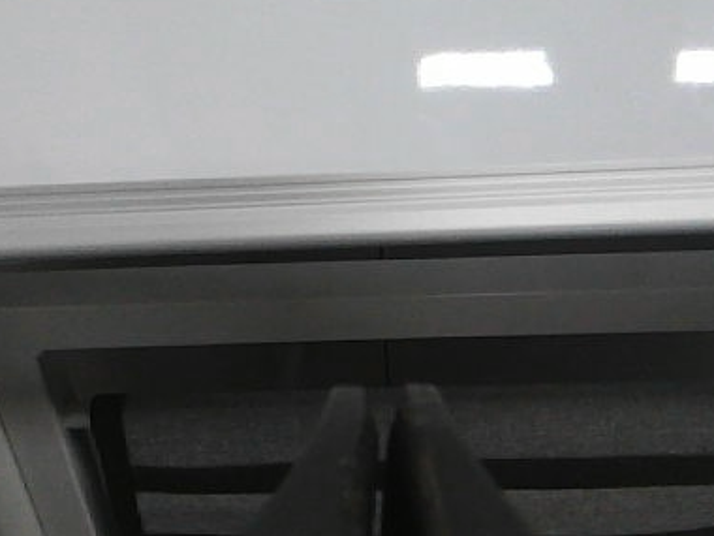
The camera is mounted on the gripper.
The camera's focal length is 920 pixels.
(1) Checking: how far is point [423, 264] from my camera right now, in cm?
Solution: 28.0
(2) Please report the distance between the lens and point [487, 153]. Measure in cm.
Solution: 25.2
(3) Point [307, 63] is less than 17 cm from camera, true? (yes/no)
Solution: No
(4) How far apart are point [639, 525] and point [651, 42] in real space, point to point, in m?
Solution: 0.209
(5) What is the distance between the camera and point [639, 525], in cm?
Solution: 37.4
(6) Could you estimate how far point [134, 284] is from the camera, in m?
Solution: 0.295
